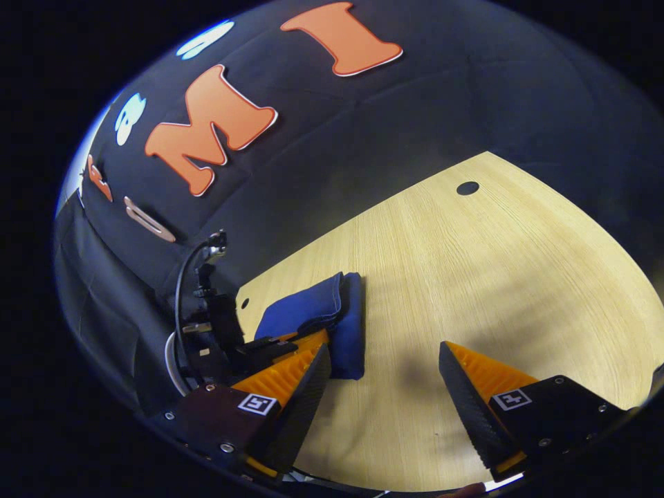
Given 120 millimetres, is point (535, 196) nearer the camera than that? Write 1 for yes and 0 for no. 0
Given 1000 millimetres, is point (229, 160) nearer the camera than that? Write 1 for yes and 0 for no. 1
Given 1000 millimetres, is point (342, 232) nearer the camera than that? Write 1 for yes and 0 for no. 1
Given 200 millimetres, is point (447, 211) nearer the camera than that? Write 1 for yes and 0 for no. 0
Given 200 millimetres, is point (272, 117) nearer the camera than that? Write 1 for yes and 0 for no. 0
Given 300 millimetres, is point (425, 216) nearer the camera than that? Write 1 for yes and 0 for no. 0
Depth to point (360, 94), please. No need to be exact. Spell it out. Three hundred sixty-nine millimetres.
How far from point (425, 216) is point (535, 196)? No need to be exact. Spell it out. Two hundred forty-two millimetres.
